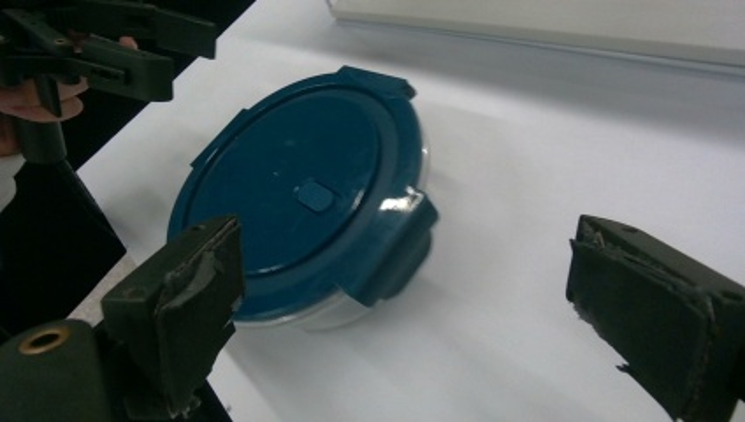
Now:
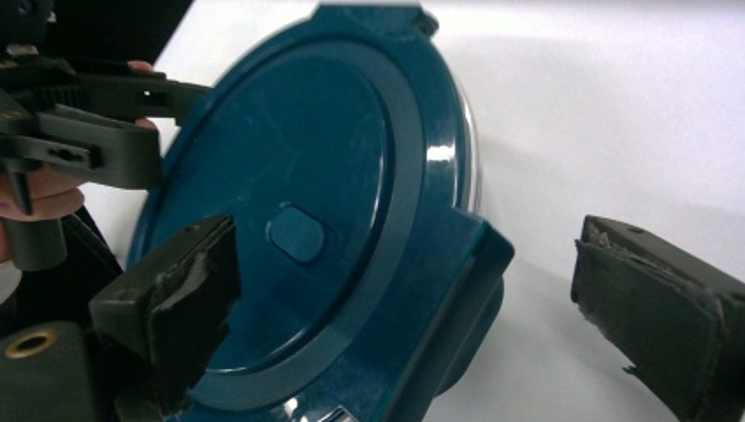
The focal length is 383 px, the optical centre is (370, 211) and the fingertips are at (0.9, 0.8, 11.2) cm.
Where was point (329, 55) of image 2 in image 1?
[345, 98]
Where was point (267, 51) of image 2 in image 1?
[302, 88]
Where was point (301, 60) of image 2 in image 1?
[325, 98]
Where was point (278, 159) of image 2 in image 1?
[306, 155]
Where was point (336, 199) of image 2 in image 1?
[342, 178]
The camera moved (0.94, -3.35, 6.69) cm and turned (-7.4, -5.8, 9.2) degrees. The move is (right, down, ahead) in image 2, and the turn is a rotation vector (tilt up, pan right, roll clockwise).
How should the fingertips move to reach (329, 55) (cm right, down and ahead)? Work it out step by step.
Same point in image 1: (345, 98)
Lens distortion: small
Without the rotation = (345, 98) rotated by (7.4, 5.8, -9.2) degrees = (361, 45)
Shift in x = 361 - 329 = 32 px
Pixels from centre = 361 - 370 = -9 px
Depth = (focal length * move right - pixels from centre * move ahead) / shift = (383 * 0.94 - (-9) * 6.69) / 32 = (360.02 - (-60.21)) / 32 = 420.23 / 32 = 13.1 cm
Right of the camera = (x - centre x) * depth / focal length = (329 - 370) * 13.1 / 383 = -1.4 cm
Down from the camera = (y - centre y) * depth / focal length = (55 - 211) * 13.1 / 383 = -5.3 cm
From the fingertips = (right, down, depth) - fingertips = (-1.4, -5.3, 13.1) - (0.9, 0.8, 11.2) = (-2.3, -6.1, 1.9) cm
Between the fingers? no
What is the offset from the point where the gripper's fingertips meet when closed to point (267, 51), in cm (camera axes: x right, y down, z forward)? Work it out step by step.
Same point in image 1: (302, 88)
Lens distortion: small
Without the rotation = (302, 88) rotated by (7.4, 5.8, -9.2) degrees = (316, 43)
Shift in x = 316 - 267 = 49 px
Pixels from centre = 316 - 370 = -54 px
Depth = (focal length * move right - pixels from centre * move ahead) / shift = (383 * 0.94 - (-54) * 6.69) / 49 = (360.02 - (-361.26)) / 49 = 721.28 / 49 = 14.7 cm
Right of the camera = (x - centre x) * depth / focal length = (267 - 370) * 14.7 / 383 = -4.0 cm
Down from the camera = (y - centre y) * depth / focal length = (51 - 211) * 14.7 / 383 = -6.1 cm
From the fingertips = (right, down, depth) - fingertips = (-4.0, -6.1, 14.7) - (0.9, 0.8, 11.2) = (-4.9, -6.9, 3.5) cm
Between the fingers? no
